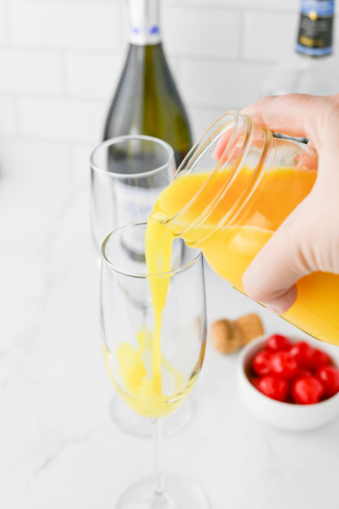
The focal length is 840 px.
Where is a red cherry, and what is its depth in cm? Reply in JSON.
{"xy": [307, 390], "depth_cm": 57.3}
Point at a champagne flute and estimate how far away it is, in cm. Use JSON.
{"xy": [129, 203], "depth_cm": 63.1}
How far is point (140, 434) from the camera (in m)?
0.596
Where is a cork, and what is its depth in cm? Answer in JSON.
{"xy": [235, 332], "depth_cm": 64.7}
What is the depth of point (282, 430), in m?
0.592
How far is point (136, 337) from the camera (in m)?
0.514
